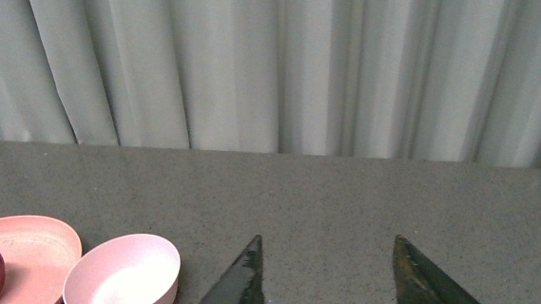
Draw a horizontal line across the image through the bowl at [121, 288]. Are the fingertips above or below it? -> Above.
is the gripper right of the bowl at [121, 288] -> Yes.
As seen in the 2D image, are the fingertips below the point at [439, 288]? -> No.
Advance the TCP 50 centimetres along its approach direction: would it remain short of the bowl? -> No.
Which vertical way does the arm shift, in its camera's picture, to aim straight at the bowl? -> down
